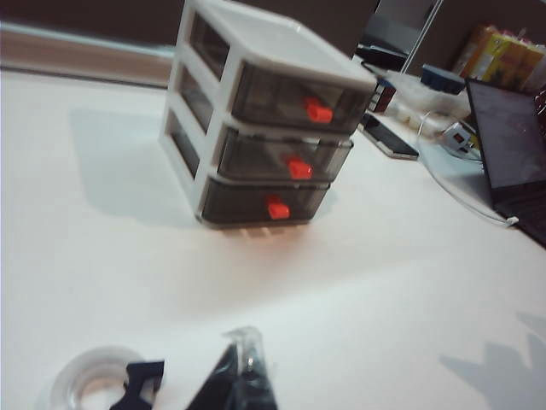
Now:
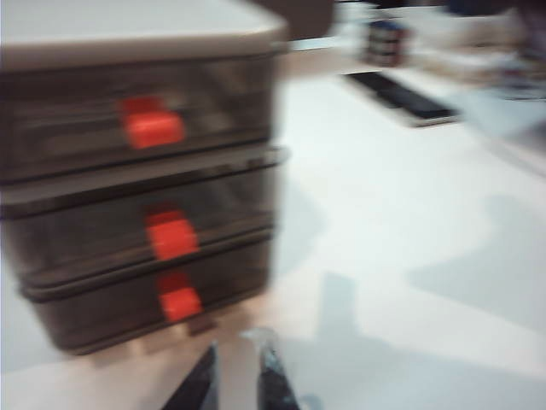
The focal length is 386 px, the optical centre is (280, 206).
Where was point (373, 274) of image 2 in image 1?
[366, 230]
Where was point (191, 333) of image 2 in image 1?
[272, 233]
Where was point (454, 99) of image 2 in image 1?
[414, 145]
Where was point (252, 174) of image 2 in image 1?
[333, 150]
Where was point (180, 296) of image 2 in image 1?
[279, 207]
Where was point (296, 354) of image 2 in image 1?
[329, 255]
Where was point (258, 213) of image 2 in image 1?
[326, 174]
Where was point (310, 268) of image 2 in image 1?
[331, 219]
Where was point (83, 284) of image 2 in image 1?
[241, 185]
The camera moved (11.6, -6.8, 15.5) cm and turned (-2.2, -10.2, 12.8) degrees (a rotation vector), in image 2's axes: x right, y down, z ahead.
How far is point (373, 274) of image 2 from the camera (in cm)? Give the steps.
In image 1: (366, 230)
Lens distortion: small
Without the rotation = (366, 230) rotated by (2.2, 10.2, -12.8) degrees = (443, 187)
Parallax in y = 187 - 274 = -87 px
Pixels from centre = 187 - 206 = -19 px
Depth = (focal length × move down - pixels from centre × move ahead) / parallax = (386 × (-6.8) - (-19) × 15.5) / (-87) = (-2624.8 - (-294.5)) / (-87) = -2330.3 / (-87) = 26.8 cm
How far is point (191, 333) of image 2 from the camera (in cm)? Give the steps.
In image 1: (272, 233)
Lens distortion: small
Without the rotation = (272, 233) rotated by (2.2, 10.2, -12.8) degrees = (345, 212)
Parallax in x = 345 - 191 = 154 px
Pixels from centre = 345 - 280 = 65 px
Depth = (focal length × move right - pixels from centre × move ahead) / parallax = (386 × 11.6 - 65 × 15.5) / 154 = (4477.6 - 1007.5) / 154 = 3470.1 / 154 = 22.5 cm
